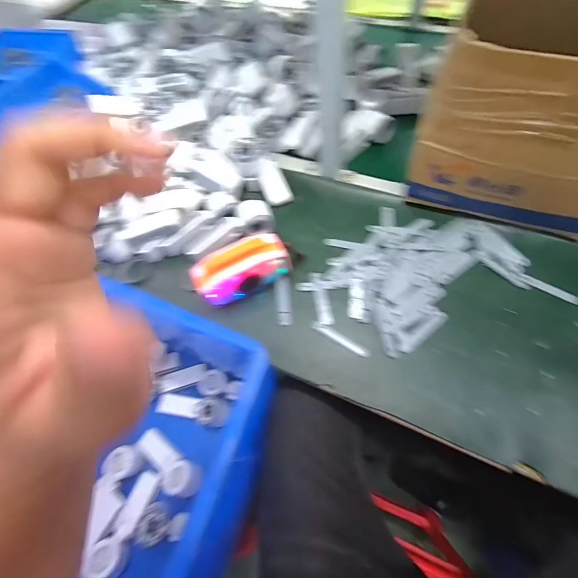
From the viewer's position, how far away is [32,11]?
121.3cm

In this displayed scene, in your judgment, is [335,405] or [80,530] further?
[335,405]

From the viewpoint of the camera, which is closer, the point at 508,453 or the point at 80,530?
the point at 80,530

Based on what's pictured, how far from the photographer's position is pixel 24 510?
165 mm

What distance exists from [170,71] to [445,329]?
815 mm

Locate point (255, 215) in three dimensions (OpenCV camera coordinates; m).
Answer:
(-0.061, -0.141, 0.581)

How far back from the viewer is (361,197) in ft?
2.002

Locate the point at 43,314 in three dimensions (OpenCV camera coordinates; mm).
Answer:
(-94, 9, 123)

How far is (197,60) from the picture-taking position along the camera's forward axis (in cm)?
71.4

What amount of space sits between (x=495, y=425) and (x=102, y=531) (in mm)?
719

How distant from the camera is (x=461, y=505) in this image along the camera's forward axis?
949 mm

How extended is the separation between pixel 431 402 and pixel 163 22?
1.057m

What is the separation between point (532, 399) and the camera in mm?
439

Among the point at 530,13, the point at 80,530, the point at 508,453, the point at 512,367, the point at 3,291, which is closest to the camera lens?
the point at 3,291

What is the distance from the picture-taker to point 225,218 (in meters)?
0.594

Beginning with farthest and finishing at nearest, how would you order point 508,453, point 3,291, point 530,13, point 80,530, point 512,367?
point 530,13, point 512,367, point 508,453, point 80,530, point 3,291

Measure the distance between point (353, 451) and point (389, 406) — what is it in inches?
4.32

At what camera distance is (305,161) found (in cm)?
68.5

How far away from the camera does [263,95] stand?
0.685m

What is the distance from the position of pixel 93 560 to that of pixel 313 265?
653 mm

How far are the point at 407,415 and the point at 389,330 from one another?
0.128 m

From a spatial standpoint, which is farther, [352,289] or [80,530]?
[352,289]

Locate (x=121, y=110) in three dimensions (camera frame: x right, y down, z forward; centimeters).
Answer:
(-35.3, -38.0, 64.8)
